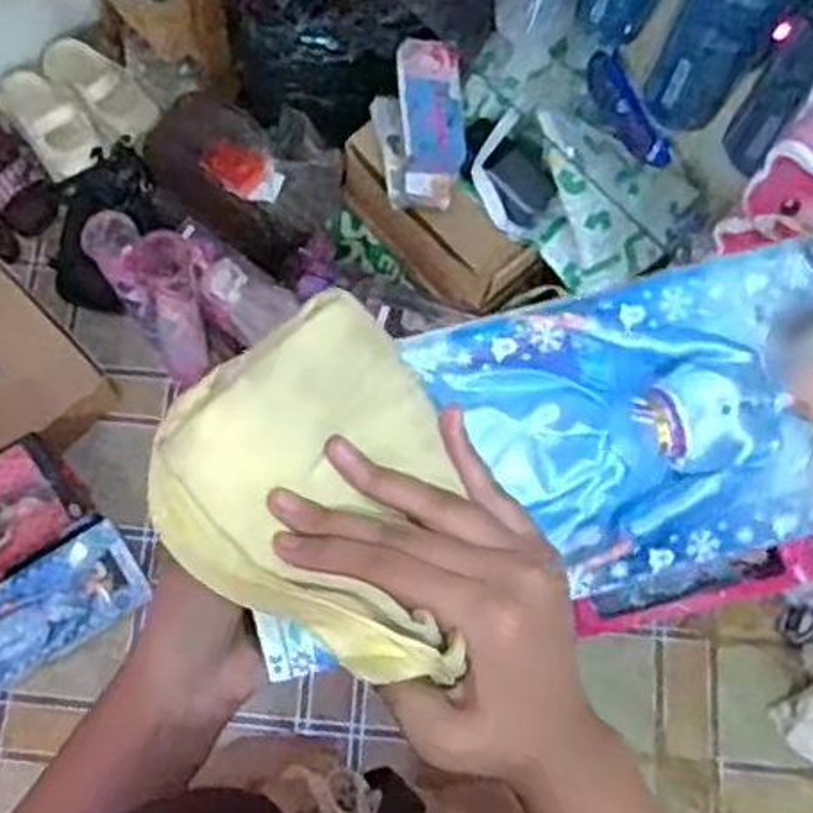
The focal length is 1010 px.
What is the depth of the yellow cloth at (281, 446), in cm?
36.7
